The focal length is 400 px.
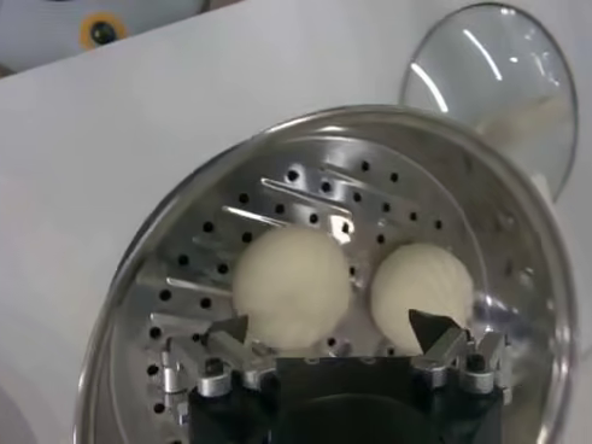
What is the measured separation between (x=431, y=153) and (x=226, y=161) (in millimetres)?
154

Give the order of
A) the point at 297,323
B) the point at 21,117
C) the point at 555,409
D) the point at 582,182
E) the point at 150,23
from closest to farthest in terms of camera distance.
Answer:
1. the point at 297,323
2. the point at 555,409
3. the point at 21,117
4. the point at 582,182
5. the point at 150,23

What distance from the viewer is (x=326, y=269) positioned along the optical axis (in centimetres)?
22.6

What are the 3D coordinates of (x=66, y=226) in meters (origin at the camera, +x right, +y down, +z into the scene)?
(-0.200, 0.004, 0.355)

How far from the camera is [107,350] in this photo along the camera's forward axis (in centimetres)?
20.7

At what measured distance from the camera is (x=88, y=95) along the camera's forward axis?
355 mm

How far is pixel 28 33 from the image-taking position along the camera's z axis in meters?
0.77

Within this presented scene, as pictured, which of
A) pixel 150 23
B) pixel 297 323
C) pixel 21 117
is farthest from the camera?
pixel 150 23

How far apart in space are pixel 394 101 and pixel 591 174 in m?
0.34

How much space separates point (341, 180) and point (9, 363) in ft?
1.06

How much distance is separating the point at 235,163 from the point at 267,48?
0.27 m

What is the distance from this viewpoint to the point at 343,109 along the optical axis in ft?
0.63

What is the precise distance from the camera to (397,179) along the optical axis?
28.9 centimetres

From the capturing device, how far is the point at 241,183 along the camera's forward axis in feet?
0.82

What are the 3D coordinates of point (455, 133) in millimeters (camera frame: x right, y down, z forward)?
(90, -50, 221)

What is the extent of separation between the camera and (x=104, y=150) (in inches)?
14.19

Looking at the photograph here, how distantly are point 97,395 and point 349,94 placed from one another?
1.187 feet

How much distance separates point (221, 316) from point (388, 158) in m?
0.16

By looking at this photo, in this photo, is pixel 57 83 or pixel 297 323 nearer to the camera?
pixel 297 323

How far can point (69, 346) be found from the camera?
361 millimetres

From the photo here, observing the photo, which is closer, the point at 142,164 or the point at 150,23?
the point at 142,164

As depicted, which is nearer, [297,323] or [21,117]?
[297,323]

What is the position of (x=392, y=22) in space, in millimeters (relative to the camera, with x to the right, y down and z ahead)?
(110, -226, 447)
